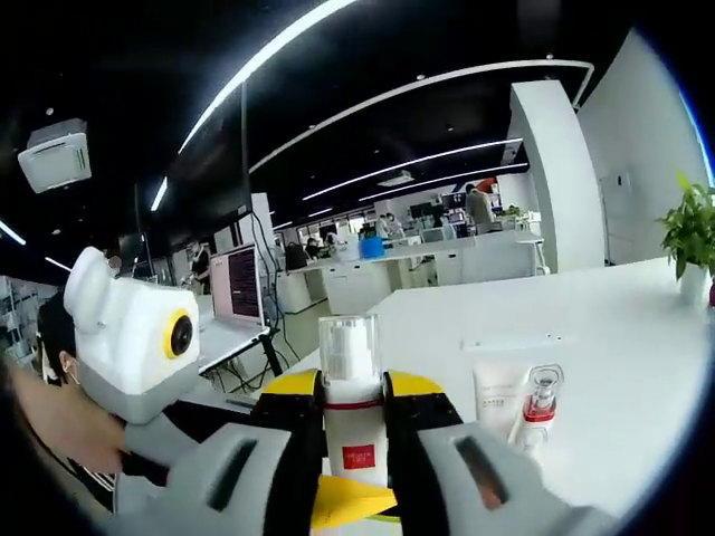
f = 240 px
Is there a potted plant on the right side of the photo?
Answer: Yes, a green potted plant stands on the right side.
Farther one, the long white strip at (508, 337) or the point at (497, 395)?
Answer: The long white strip at (508, 337).
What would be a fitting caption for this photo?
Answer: A gripper holds up a container over a white table in a busy open-plan office.
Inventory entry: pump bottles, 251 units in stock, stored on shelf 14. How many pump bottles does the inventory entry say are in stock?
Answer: 251 units
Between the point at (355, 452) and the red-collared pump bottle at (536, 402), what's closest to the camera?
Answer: The point at (355, 452).
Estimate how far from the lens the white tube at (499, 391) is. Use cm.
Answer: About 17.5 cm.
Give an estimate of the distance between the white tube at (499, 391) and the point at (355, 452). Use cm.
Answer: About 17.2 cm.
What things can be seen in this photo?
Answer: In view are a gripper holding a clear-capped container, a white tube, a clear-topped bottle with a red band, a white table, a potted plant, a monitor, office desks and ceiling lights.
